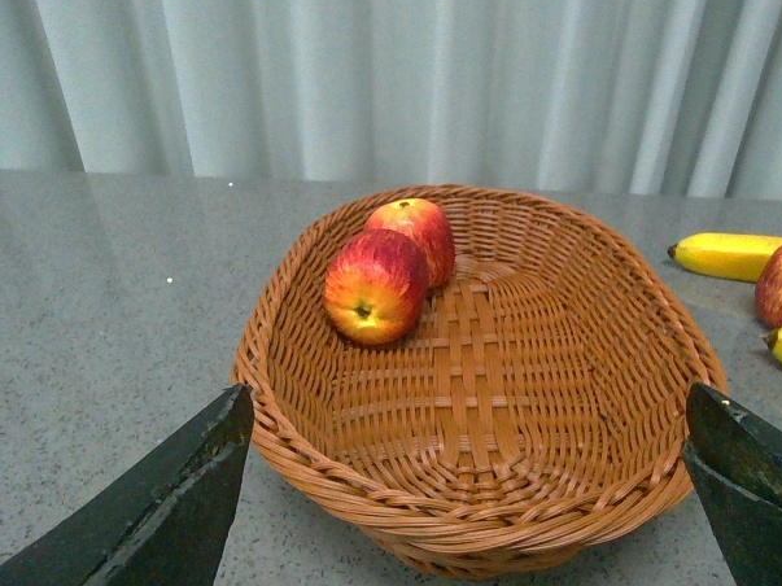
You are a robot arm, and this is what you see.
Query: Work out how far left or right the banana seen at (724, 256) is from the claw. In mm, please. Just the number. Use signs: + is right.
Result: 263
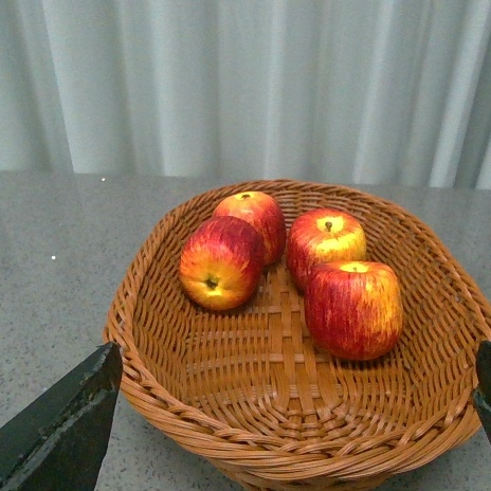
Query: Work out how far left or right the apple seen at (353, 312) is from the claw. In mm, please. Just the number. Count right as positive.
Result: 54
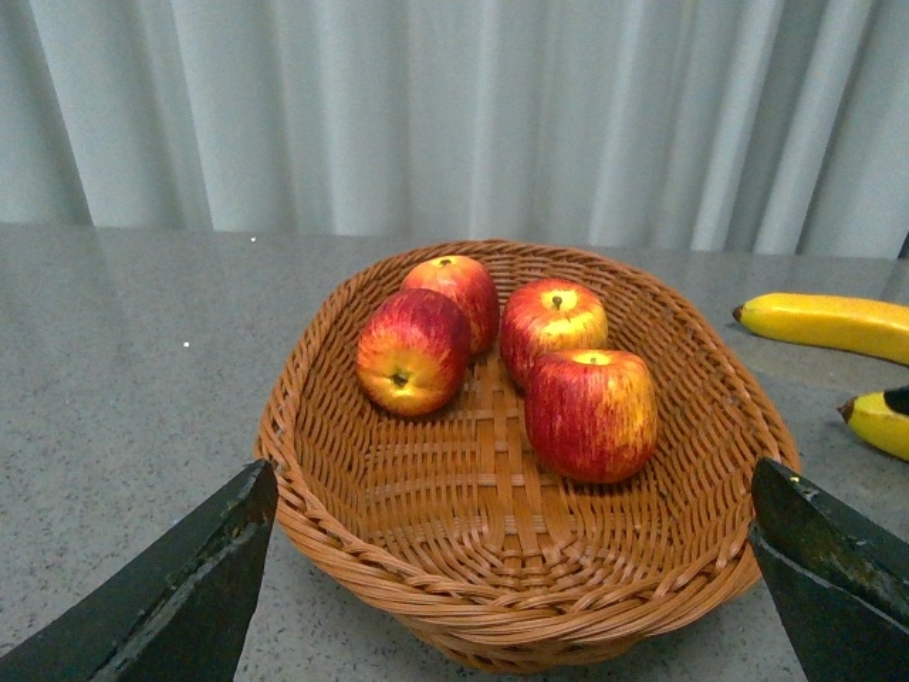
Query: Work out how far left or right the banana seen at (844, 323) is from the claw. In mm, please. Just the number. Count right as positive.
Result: 296
